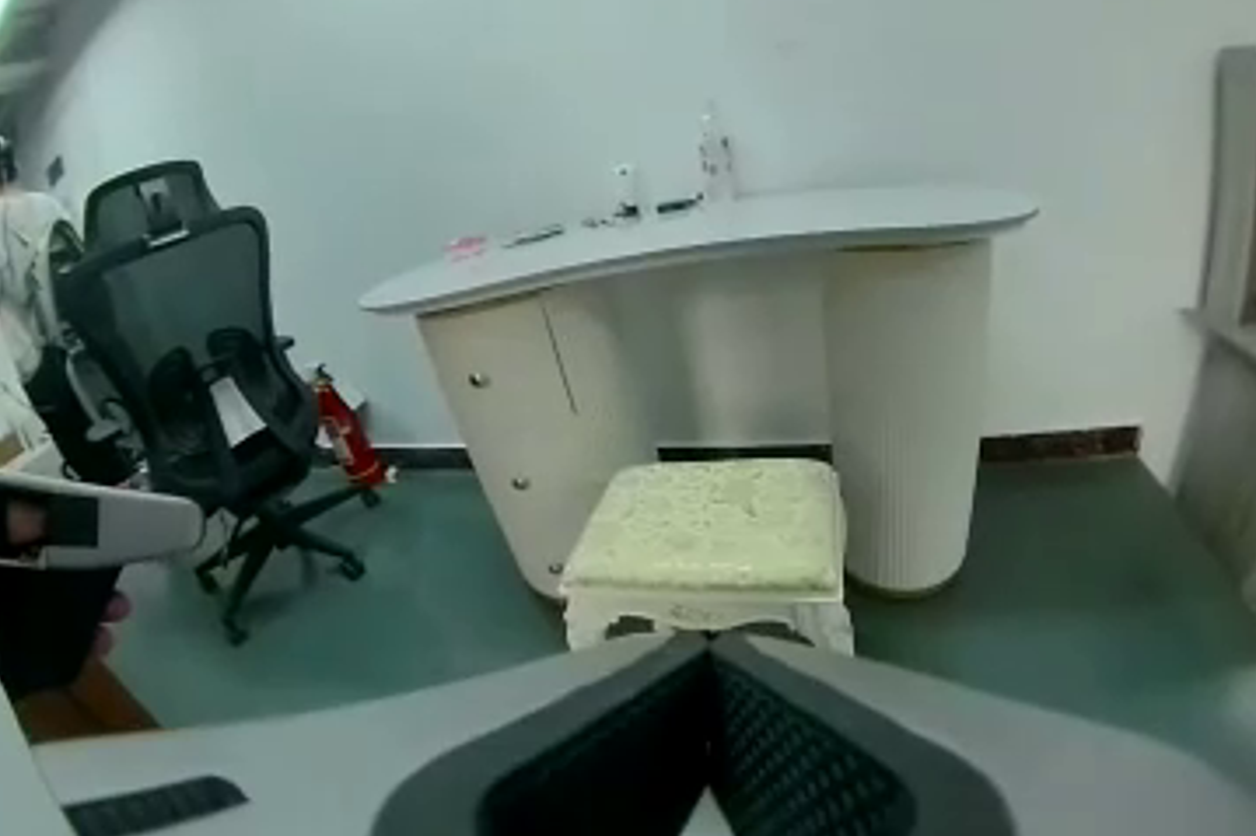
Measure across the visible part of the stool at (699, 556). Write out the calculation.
Physical size ≈ 33.2 cm
Endpoints: (572, 556), (841, 556)
Size in the image = 841 - 572 = 269 px
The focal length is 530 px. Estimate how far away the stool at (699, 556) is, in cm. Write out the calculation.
Distance from the camera = focal length · physical size / size in the image = 530 · 33.2 / 269 = 65.4 cm
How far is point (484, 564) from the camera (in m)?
1.257
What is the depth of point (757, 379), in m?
1.322
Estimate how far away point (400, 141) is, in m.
1.203
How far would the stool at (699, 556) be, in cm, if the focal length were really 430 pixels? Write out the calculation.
Distance from the camera = focal length · physical size / size in the image = 430 · 33.2 / 269 = 53.1 cm
